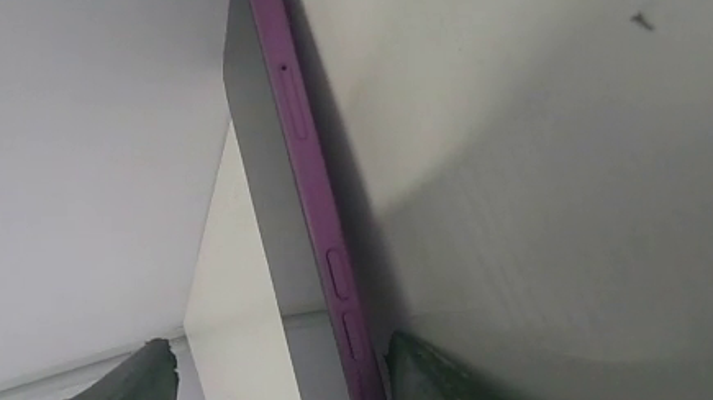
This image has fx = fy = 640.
What forward distance along the tool axis separates the fingertips from the purple phone?
Options: 3 centimetres | 2 centimetres
2 centimetres
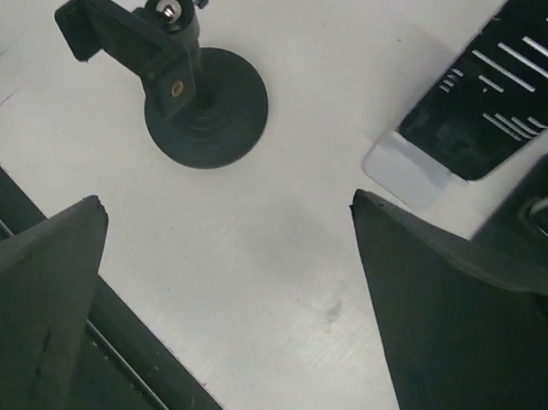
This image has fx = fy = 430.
What forward distance along the tool axis separates the fingertips from the black holder at (205, 93)?
Options: 36 centimetres | 20 centimetres | 66 centimetres | 121 centimetres
20 centimetres
